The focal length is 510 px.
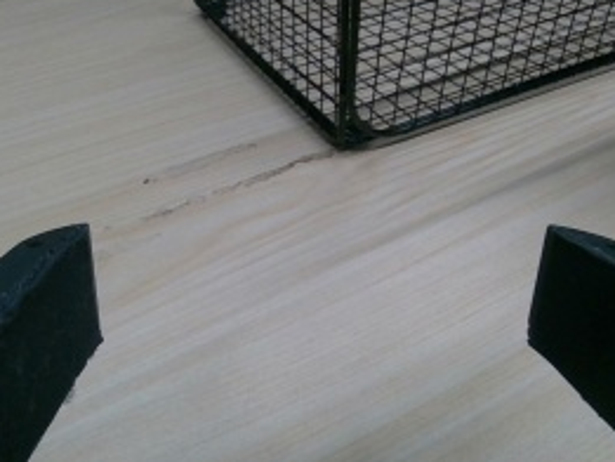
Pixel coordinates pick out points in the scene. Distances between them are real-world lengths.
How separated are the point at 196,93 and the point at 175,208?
97 millimetres

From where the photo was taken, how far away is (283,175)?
0.228 metres

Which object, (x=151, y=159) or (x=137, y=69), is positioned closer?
(x=151, y=159)

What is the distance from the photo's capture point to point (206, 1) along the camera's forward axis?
1.159 feet

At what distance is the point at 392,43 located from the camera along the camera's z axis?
315 mm

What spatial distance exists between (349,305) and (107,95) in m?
0.193

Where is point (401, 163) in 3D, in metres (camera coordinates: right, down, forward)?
(0.042, -0.031, 0.235)

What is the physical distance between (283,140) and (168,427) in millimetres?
146

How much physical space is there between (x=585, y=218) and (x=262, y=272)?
130 millimetres

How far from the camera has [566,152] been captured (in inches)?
9.53

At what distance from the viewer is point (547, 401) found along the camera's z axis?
0.505ft

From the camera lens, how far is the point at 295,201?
0.709 feet

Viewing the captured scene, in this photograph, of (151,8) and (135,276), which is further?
(151,8)

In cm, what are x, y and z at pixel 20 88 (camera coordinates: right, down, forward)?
(-16.9, -8.4, 28.6)

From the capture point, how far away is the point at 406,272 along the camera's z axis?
189mm

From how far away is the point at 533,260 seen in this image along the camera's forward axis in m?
0.194

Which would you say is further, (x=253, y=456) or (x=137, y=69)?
(x=137, y=69)
